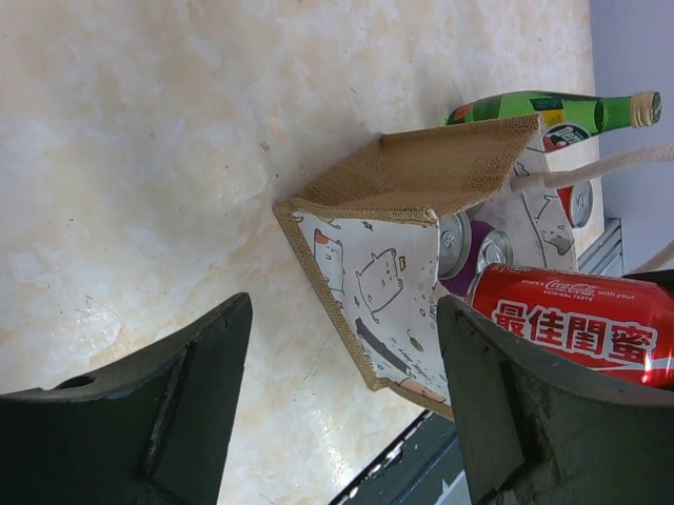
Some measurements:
Report the depth value at the bag located at column 389, row 210.
Answer: 0.240 m.
farther from camera: the surface at column 181, row 375 than the surface at column 355, row 181? Return a boolean.
Answer: False
Which of the surface at column 304, row 335 and the surface at column 145, row 39 is at the front, depth-wise?
Answer: The surface at column 145, row 39.
the depth at the surface at column 94, row 486?
Answer: 0.062 m.
Guess how far the surface at column 123, row 305 is from the lens.
Answer: 0.268 m.
Work out how far the surface at column 493, row 168 is from the camera's viewpoint.
Answer: 0.264 m.
